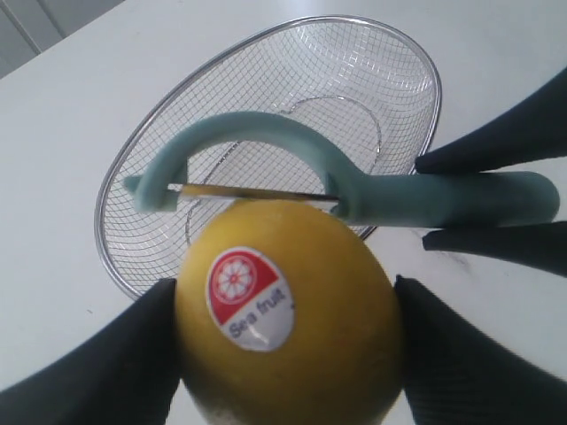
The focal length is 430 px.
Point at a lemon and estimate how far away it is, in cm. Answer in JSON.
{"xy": [283, 309], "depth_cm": 9.3}
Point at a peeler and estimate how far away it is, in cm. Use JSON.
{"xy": [442, 198], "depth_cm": 13.2}
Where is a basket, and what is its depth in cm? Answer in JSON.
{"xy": [424, 70], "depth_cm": 36.8}
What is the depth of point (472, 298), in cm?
31.0
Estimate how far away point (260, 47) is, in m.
0.431
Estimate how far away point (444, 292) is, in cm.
31.6
